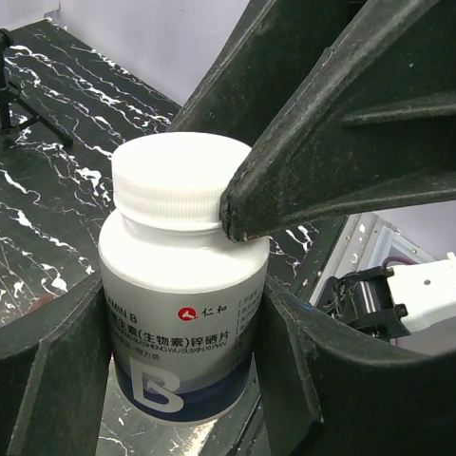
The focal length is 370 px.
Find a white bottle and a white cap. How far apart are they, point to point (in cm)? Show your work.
White bottle: pixel (182, 287), depth ≈ 9.1 cm
White cap: pixel (170, 176), depth ≈ 8.5 cm
Offset in the image plane ≈ 2.6 cm
Depth offset = 9.1 - 8.5 = 0.6 cm
Total distance = sqrt(offset in the image plane^2 + depth offset^2) = sqrt(2.6^2 + 0.6^2) = 2.7 cm
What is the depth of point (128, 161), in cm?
9.1
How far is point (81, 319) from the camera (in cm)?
9.7
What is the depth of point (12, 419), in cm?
6.1
